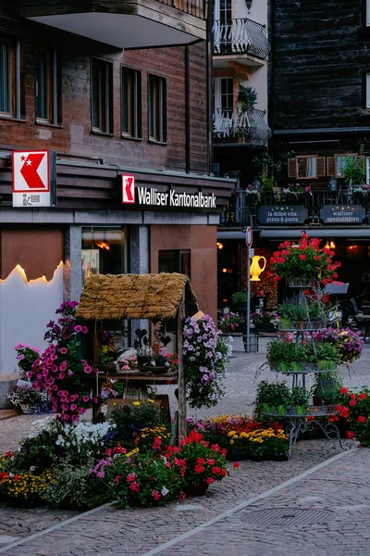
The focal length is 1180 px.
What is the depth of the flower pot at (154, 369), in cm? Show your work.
Edge pixels: (140, 369), (167, 370)
True size ≈ 35.2 cm
Size in pixels = √((167 − 140)² + (370 − 369)²) = 27 px
Depth = focal length × true size ÷ size in pixels = 1180 × 35.2 ÷ 27 = 1538.4 cm
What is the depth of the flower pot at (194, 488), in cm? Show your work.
Edge pixels: (184, 492), (208, 485)
True size ≈ 28.7 cm
Size in pixels = √((208 − 184)² + (492 − 485)²) = 25 px
Depth = focal length × true size ÷ size in pixels = 1180 × 28.7 ÷ 25 = 1354.6 cm
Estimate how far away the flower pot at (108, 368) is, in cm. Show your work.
Edge pixels: (98, 368), (116, 367)
True size ≈ 23.6 cm
Size in pixels = √((116 − 98)² + (368 − 367)²) = 18 px
Depth = focal length × true size ÷ size in pixels = 1180 × 23.6 ÷ 18 = 1547.1 cm
